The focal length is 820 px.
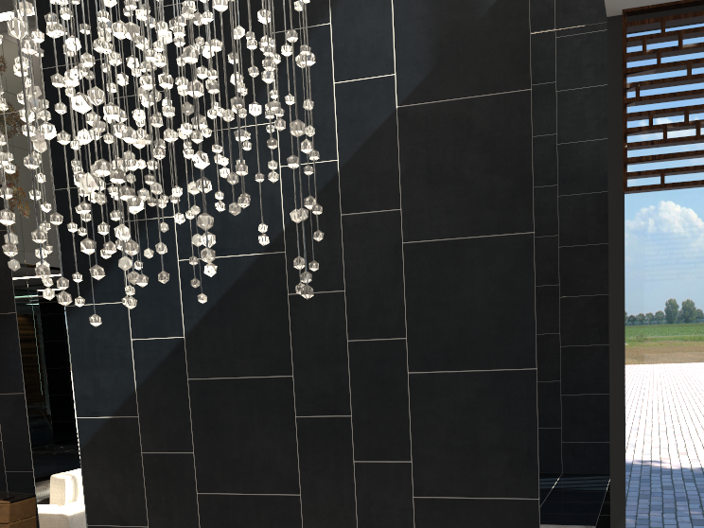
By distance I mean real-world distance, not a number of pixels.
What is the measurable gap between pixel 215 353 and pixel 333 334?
0.61m

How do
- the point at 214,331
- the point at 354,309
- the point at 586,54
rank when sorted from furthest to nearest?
the point at 214,331 > the point at 354,309 > the point at 586,54

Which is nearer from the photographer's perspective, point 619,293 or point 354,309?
point 619,293

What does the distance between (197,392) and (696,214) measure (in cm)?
234

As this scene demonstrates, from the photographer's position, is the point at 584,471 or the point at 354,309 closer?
the point at 584,471

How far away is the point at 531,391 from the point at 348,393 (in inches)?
32.5

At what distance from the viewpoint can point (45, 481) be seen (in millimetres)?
4218

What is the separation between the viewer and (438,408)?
3.52m

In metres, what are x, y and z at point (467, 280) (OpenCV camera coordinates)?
(0.49, 0.07, 3.52)

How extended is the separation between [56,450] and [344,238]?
6.22 ft

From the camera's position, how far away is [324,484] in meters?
3.68

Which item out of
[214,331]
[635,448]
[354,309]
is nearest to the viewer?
[635,448]

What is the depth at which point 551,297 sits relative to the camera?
3.39 meters

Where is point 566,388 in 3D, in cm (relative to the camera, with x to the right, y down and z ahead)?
(89, 50, 333)

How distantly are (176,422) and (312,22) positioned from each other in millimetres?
1899

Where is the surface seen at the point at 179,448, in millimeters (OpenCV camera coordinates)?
(-849, 887, 3955)

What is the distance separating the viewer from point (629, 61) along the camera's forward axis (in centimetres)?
330

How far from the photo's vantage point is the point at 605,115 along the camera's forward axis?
133 inches

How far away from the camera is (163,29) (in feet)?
8.71

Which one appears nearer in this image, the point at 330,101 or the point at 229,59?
the point at 229,59

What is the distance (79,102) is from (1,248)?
418cm

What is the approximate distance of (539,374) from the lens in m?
3.38

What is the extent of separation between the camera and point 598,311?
3.32 metres
